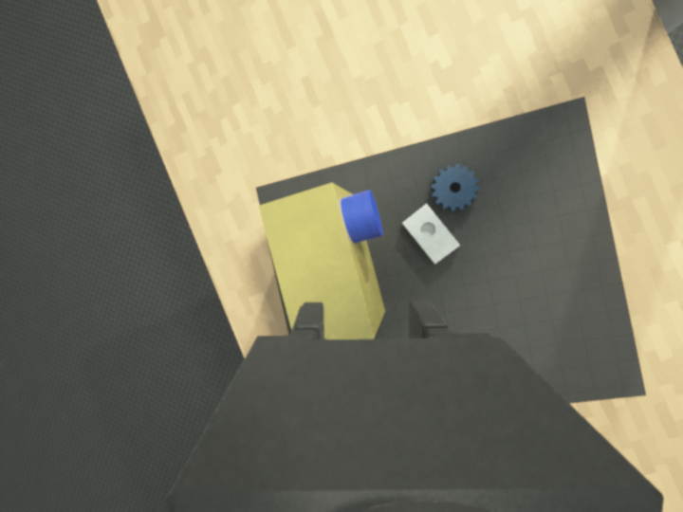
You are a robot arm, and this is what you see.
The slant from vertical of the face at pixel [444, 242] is 90°.
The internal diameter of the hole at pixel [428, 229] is 1.8cm.
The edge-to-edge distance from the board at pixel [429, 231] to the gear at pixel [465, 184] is 1.0cm.
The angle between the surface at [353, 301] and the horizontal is 0°.
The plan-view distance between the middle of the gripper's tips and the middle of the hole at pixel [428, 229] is 5.6cm.
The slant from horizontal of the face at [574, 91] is 0°.
